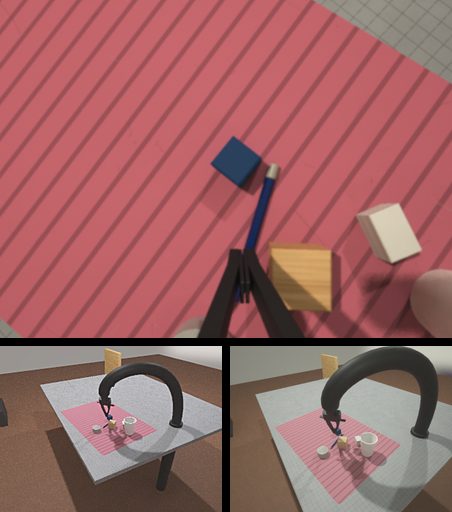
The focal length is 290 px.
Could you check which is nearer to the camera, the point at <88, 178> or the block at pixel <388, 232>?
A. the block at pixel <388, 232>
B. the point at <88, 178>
A
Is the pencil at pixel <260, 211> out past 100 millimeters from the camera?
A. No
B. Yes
B
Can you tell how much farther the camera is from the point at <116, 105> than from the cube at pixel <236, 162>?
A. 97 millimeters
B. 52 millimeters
B
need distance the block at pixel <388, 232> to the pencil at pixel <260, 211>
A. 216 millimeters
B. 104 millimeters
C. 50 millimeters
B
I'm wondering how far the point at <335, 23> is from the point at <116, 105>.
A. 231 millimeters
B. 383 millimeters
A
